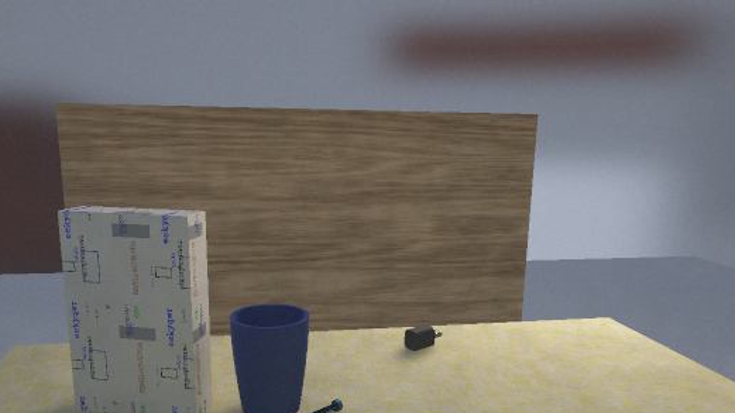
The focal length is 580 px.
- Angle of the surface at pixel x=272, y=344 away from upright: 3 deg
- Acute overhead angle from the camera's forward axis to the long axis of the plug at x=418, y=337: 50 deg
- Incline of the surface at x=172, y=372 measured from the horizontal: 90 deg
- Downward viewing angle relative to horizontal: 7 deg
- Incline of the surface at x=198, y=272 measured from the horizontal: 90 deg
